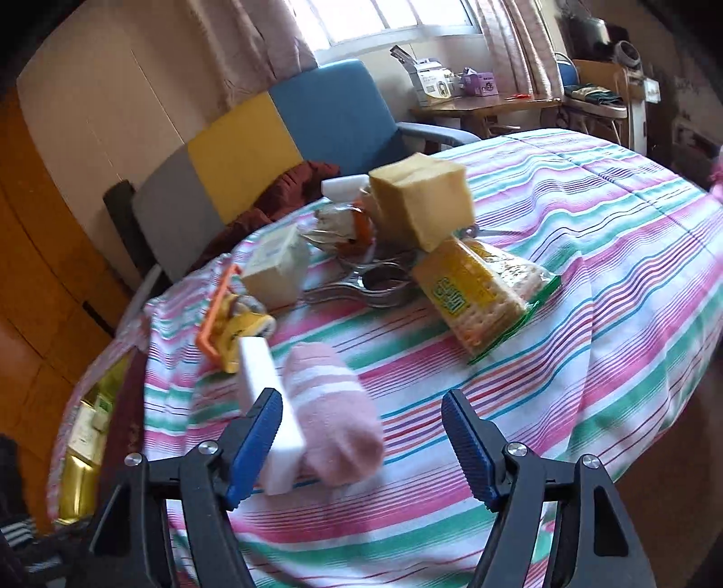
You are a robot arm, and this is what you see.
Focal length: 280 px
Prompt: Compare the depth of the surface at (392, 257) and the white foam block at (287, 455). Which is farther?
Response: The surface at (392, 257).

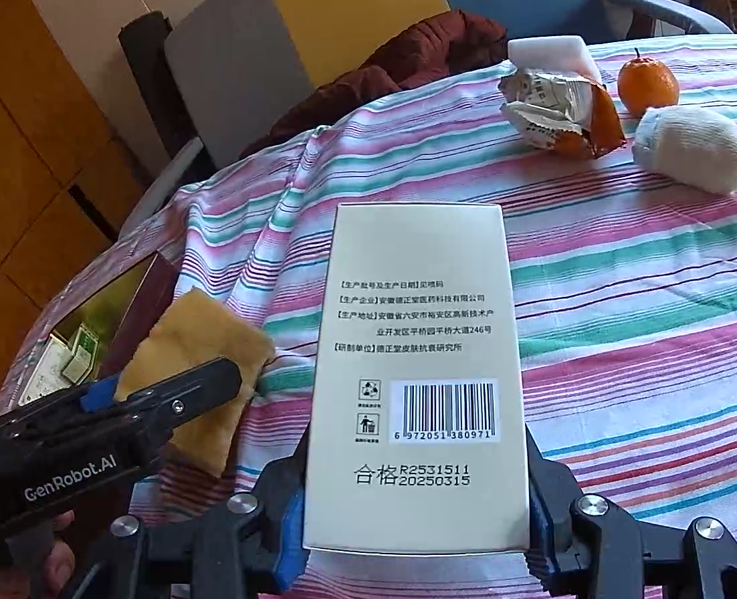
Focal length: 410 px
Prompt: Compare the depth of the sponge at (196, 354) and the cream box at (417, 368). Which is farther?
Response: The sponge.

